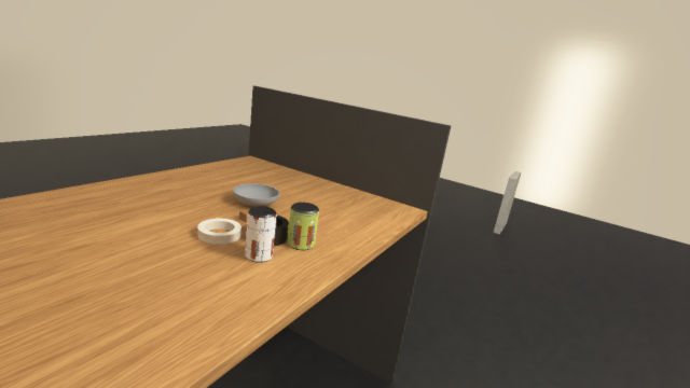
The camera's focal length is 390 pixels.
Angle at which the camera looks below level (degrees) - 18°
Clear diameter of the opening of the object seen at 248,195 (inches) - 6 inches
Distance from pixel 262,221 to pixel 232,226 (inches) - 8 inches
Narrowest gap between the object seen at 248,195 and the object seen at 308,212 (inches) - 8 inches
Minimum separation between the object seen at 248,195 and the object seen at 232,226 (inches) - 5 inches
